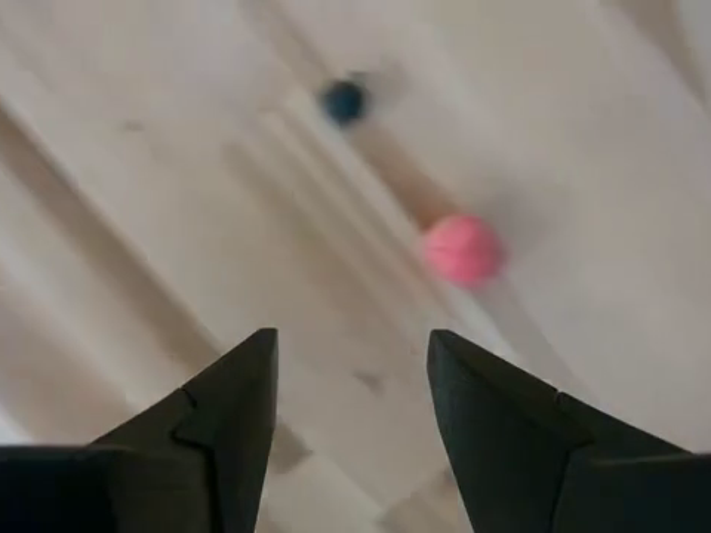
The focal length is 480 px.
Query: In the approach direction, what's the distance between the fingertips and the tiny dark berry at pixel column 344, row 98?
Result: ~7.5 cm
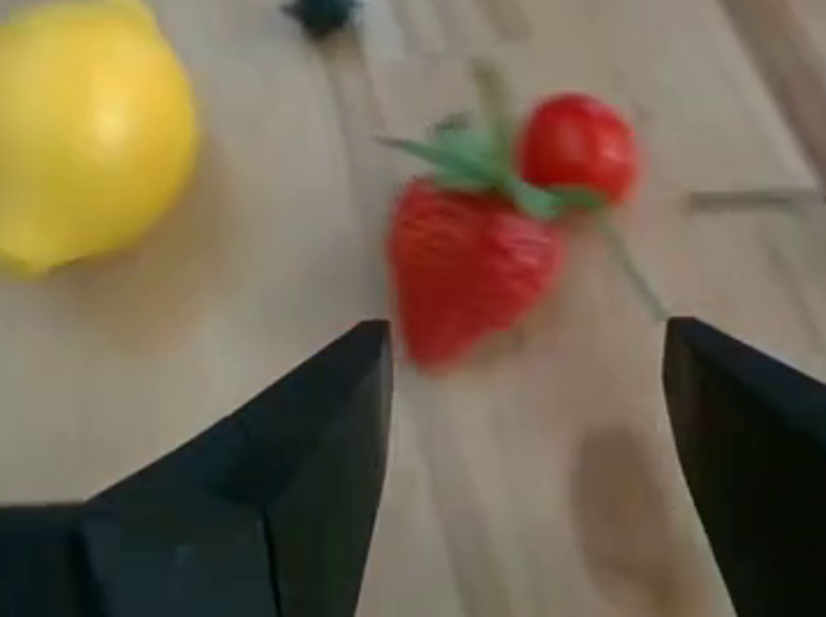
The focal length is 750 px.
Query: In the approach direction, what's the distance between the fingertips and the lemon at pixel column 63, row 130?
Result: ~2.6 cm
